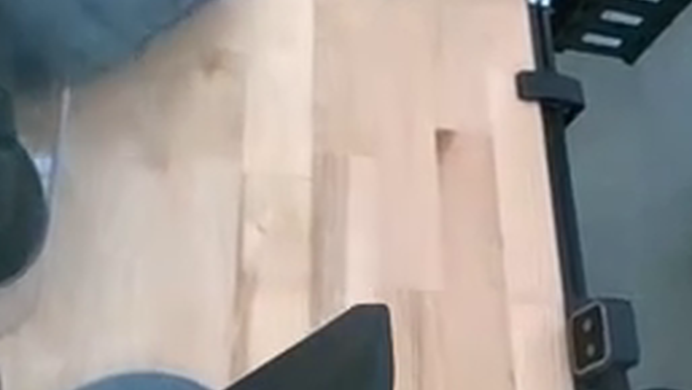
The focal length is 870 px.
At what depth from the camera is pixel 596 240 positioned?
1655 millimetres

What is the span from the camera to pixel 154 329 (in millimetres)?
556

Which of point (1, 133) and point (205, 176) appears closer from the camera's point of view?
point (1, 133)

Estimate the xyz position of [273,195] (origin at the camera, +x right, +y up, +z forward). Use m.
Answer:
(-0.046, 0.000, 0.613)

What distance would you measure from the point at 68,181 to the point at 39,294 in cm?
7.5

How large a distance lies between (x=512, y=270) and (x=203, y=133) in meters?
0.24

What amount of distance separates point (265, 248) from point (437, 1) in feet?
0.88

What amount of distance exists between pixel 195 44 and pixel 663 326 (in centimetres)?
124.7

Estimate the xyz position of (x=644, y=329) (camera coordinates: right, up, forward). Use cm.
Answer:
(56.8, -25.8, 159.3)

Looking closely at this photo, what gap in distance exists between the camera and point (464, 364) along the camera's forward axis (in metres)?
0.59

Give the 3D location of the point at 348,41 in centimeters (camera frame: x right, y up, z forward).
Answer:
(0.5, 11.9, 68.4)

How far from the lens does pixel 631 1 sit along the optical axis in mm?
898

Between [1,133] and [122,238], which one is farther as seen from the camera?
[122,238]

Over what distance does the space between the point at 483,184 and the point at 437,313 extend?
11.4cm

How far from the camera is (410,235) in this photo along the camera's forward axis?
0.62 meters

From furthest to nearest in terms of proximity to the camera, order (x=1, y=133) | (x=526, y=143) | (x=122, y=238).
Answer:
1. (x=526, y=143)
2. (x=122, y=238)
3. (x=1, y=133)

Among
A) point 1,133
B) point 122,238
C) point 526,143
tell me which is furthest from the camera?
point 526,143

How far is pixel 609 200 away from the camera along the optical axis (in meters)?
1.70

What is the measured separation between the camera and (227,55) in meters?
0.65

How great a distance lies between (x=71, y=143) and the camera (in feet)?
1.95

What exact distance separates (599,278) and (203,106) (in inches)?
46.03

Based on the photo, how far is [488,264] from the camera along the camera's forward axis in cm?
62.9
